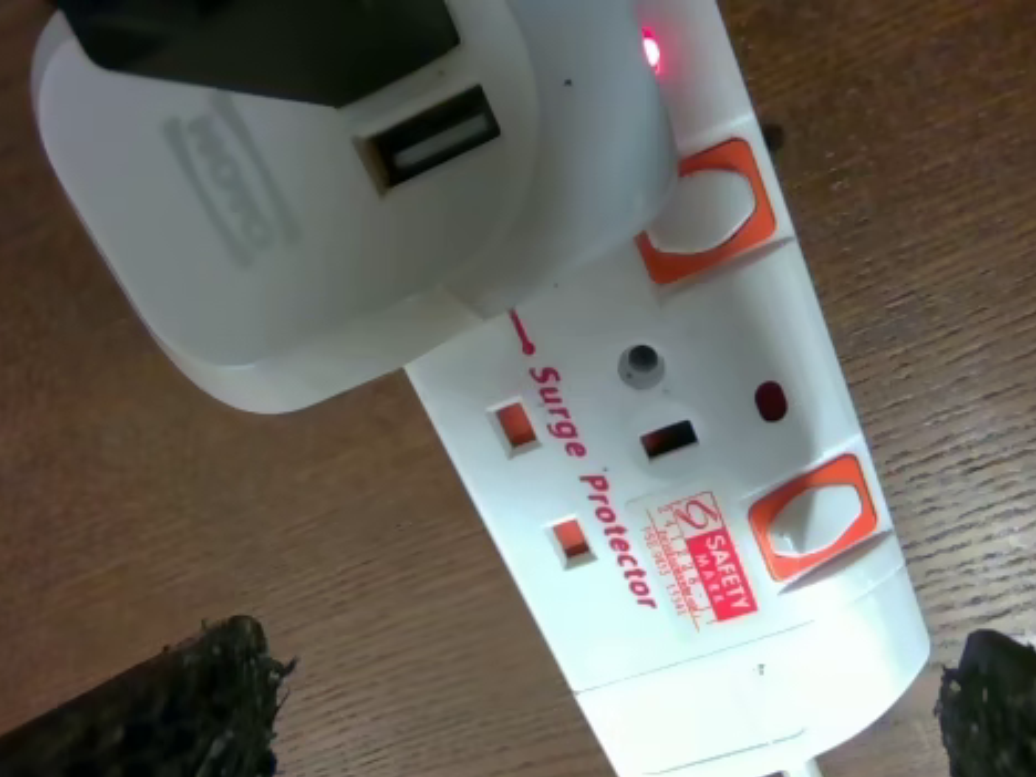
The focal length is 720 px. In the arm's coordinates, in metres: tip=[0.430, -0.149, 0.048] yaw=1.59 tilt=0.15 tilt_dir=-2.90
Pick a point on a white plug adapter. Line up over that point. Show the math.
White plug adapter: pixel (295, 180)
Spot straight below the gripper: (623, 554)
Error right in the picture ≈ -0.033 m
Error up in the picture ≈ 0.061 m
Picture right, in the arm's axes = (cos(yaw), sin(yaw)) = (cos(1.59), sin(1.59)) = (-0.019, 1.000)
Picture up, in the arm's axes = (-sin(yaw), cos(yaw)) = (-1.000, -0.019)
Move = error right × picture right + error up × picture up = -0.033 × (-0.019, 1.000) + 0.061 × (-1.000, -0.019) = (-0.060, -0.034) m
Goal = tip + move = (0.430, -0.149) + (-0.060, -0.034) = (0.370, -0.183) m
Distance to move = √((-0.060)² + (-0.034)²) = 0.069 m
Lined up before the move (within 0.02 m)? 0.069 ≥ 0.02, so no
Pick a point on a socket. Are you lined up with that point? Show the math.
Socket: pixel (669, 443)
Spot straight below the gripper: (623, 554)
Error right in the picture ≈ 0.007 m
Error up in the picture ≈ 0.020 m
Picture right, in the arm's axes = (cos(yaw), sin(yaw)) = (cos(1.59), sin(1.59)) = (-0.019, 1.000)
Picture up, in the arm's axes = (-sin(yaw), cos(yaw)) = (-1.000, -0.019)
Move = error right × picture right + error up × picture up = 0.007 × (-0.019, 1.000) + 0.020 × (-1.000, -0.019) = (-0.020, 0.007) m
Goal = tip + move = (0.430, -0.149) + (-0.020, 0.007) = (0.410, -0.142) m
Distance to move = √((-0.020)² + 0.007²) = 0.021 m
Lined up (within 0.02 m)? 0.021 ≥ 0.02, so no
